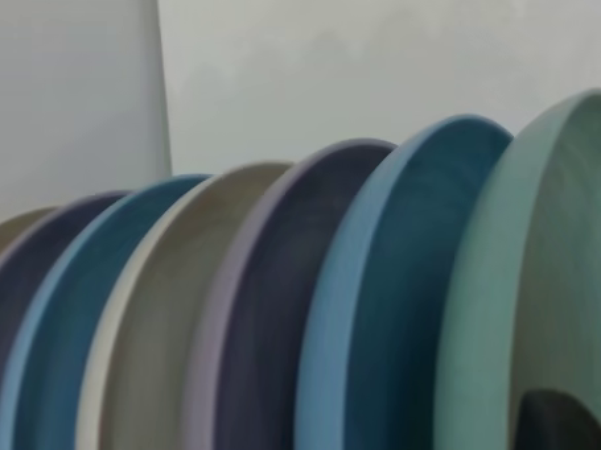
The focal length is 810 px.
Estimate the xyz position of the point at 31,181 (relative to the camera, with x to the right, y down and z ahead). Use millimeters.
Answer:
(-141, -23, 428)

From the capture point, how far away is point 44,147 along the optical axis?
0.436 m

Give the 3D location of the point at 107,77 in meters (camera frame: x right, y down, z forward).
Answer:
(-0.110, -0.084, 0.469)

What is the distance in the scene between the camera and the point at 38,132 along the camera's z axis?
435mm

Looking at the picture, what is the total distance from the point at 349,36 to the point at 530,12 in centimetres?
9.0

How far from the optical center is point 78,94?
0.455 metres

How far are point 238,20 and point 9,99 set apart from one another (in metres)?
0.127

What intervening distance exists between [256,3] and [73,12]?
4.09 inches

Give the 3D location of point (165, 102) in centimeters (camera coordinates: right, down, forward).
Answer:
(-7.9, -7.2, 47.7)

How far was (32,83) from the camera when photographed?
1.425 ft

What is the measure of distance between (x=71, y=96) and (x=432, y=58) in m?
0.198

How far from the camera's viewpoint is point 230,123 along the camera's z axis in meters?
0.450

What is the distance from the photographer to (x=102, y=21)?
1.540 ft

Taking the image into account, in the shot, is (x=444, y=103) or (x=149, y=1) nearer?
(x=444, y=103)

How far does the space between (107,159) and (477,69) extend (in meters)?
0.212

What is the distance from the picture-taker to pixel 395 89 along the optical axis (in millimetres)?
400

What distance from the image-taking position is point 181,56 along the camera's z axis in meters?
0.467

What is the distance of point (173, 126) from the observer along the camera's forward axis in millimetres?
469
